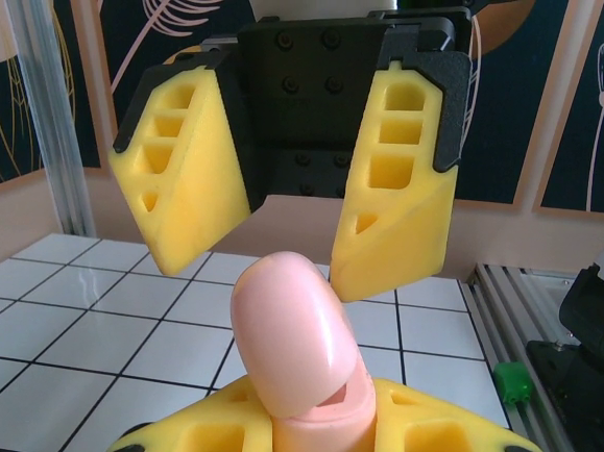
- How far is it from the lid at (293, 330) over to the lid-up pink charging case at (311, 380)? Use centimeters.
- 0.9 centimeters
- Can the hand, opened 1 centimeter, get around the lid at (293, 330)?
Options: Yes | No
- No
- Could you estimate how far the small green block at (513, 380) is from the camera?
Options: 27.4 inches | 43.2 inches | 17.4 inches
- 17.4 inches
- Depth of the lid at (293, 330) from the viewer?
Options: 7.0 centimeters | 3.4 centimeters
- 7.0 centimeters
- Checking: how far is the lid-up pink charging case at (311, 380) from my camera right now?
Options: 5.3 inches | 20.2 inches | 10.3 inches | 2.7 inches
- 2.7 inches
